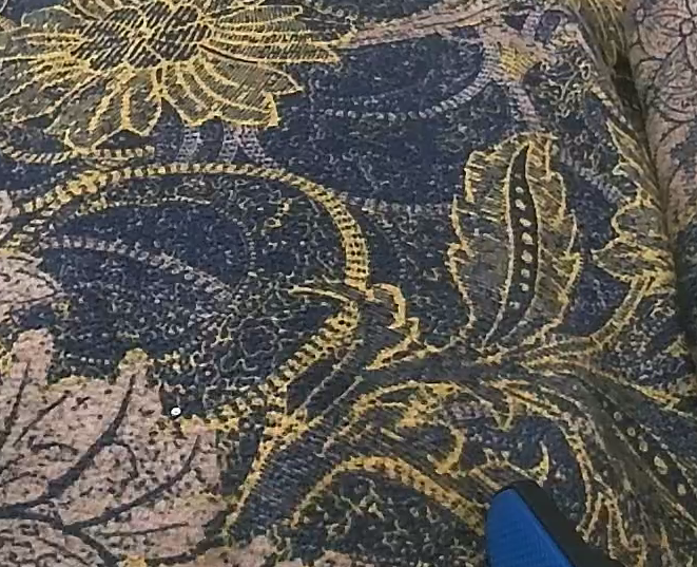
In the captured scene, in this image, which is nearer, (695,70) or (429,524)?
(429,524)

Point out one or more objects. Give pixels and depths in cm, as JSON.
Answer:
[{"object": "dark navy garment", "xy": [174, 212], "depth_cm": 13.5}]

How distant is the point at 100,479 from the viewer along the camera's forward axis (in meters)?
0.099

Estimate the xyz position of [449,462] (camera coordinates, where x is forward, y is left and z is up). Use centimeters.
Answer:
(11.5, -1.9, -3.2)

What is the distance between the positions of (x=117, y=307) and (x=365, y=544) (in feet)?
0.209

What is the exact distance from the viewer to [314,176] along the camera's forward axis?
0.145 m

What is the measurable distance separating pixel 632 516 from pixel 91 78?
0.164 metres

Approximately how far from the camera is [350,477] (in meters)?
0.109

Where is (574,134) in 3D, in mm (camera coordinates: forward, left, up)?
(164, -61, 39)

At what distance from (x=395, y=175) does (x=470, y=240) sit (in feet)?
0.075

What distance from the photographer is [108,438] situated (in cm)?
10.4

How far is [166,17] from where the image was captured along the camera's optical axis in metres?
0.167

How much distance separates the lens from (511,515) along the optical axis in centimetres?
10.3

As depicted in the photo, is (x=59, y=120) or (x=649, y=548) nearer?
(x=649, y=548)

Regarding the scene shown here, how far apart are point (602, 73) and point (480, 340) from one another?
0.324 ft

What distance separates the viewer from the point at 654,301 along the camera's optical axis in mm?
146

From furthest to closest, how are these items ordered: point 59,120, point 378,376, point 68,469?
1. point 59,120
2. point 378,376
3. point 68,469

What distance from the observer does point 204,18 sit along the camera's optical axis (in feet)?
0.548
